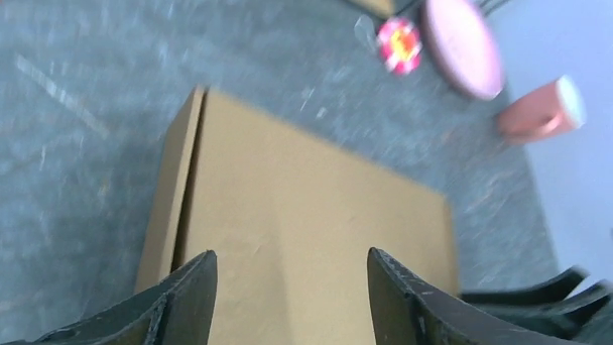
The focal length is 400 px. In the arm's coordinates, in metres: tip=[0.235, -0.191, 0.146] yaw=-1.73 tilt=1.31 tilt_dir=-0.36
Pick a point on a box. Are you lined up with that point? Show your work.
Box: pixel (291, 210)
Going straight down, the gripper lands at: (162, 303)
Error right in the image ≈ 0.058 m
Error up in the image ≈ 0.058 m
Image right, in the arm's axes = (cos(yaw), sin(yaw)) = (cos(-1.73), sin(-1.73)) = (-0.159, -0.987)
Image up, in the arm's axes = (-sin(yaw), cos(yaw)) = (0.987, -0.159)
Move = error right * image right + error up * image up = 0.058 * (-0.159, -0.987) + 0.058 * (0.987, -0.159) = (0.048, -0.066) m
Target = tip + move = (0.235, -0.191) + (0.048, -0.066) = (0.283, -0.257) m
Distance to move = sqrt(0.048^2 + (-0.066)^2) = 0.082 m
Lined up (within 0.02 m)? 0.082 >= 0.02, so no
